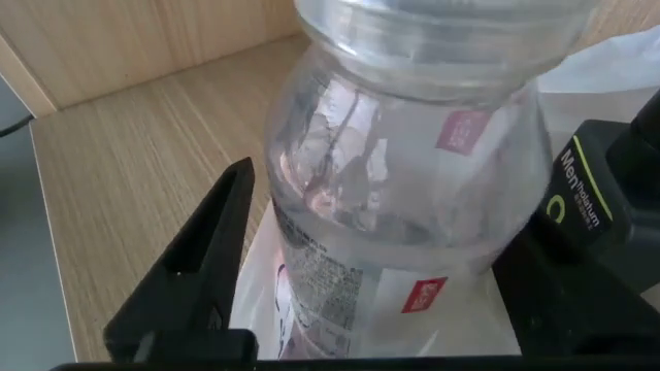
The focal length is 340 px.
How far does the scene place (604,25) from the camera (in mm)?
261

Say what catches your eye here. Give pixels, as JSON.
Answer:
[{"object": "bottle", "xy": [414, 206]}]
